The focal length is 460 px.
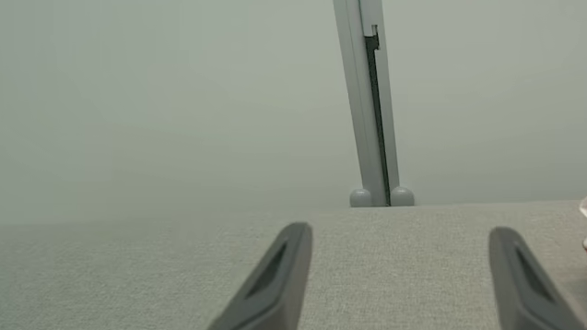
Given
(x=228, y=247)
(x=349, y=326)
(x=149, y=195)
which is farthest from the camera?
(x=149, y=195)

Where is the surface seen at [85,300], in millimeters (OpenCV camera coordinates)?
(-164, 110, 399)

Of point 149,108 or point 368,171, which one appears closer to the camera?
point 368,171

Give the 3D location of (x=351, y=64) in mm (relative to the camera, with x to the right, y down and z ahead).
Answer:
(87, -150, 687)

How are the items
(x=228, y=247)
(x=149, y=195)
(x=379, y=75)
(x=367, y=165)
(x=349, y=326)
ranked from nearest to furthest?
(x=349, y=326) → (x=228, y=247) → (x=379, y=75) → (x=367, y=165) → (x=149, y=195)

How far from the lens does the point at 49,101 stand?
2.930ft

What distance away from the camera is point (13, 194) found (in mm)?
1019

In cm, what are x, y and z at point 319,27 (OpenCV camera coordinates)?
(4.0, -19.8, 68.2)

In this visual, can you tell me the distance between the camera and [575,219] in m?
0.359

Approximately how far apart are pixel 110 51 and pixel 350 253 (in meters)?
0.597

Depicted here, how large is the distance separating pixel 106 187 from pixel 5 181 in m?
0.222

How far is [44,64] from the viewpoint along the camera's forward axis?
864 mm

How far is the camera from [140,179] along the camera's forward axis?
2.945 ft

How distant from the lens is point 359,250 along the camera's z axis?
1.252 feet

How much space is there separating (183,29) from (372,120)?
0.310 metres

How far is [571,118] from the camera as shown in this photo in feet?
1.962

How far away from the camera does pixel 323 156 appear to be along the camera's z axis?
759 mm

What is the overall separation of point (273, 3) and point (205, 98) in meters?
0.193

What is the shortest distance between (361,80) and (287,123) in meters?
0.142

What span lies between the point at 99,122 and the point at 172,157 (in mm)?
135

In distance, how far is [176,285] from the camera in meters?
0.389

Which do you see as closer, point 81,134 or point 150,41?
point 150,41

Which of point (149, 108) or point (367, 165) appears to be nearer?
point (367, 165)
